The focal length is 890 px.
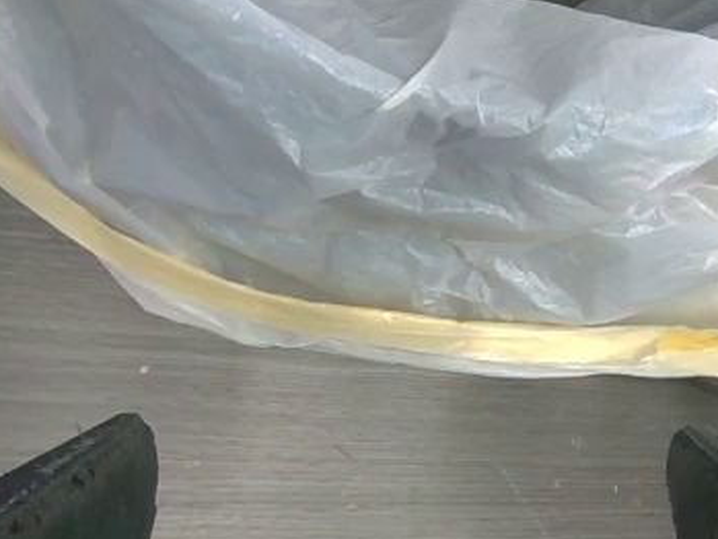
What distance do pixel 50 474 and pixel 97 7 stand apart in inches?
2.74

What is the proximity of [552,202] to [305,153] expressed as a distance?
45 millimetres

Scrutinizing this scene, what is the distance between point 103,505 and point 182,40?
2.66 inches

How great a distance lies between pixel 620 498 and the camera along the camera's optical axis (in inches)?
17.30

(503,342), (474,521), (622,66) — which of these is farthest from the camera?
(474,521)

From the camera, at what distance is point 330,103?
0.14 metres

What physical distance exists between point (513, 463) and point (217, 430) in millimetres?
144

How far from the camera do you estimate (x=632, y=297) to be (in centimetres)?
20.5

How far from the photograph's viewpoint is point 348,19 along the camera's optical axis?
0.483 feet

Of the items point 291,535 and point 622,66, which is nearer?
point 622,66

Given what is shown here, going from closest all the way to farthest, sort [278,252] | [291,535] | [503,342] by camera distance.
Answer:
[278,252] < [503,342] < [291,535]

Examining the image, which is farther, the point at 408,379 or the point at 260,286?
the point at 408,379

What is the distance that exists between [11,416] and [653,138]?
29.7cm

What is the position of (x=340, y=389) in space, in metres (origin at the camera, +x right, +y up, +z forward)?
(-0.008, -0.055, 0.403)

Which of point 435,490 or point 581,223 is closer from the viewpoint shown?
point 581,223

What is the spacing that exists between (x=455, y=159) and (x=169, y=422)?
0.27 meters

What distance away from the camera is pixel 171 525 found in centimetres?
37.7

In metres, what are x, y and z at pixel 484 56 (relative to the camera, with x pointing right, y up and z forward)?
(0.021, 0.035, 0.148)

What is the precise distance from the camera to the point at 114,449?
0.13 metres

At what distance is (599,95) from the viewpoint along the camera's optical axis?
147 mm

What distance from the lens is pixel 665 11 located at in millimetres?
230

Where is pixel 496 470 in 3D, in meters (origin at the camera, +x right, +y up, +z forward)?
(0.067, -0.097, 0.421)

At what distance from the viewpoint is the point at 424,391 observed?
0.41m
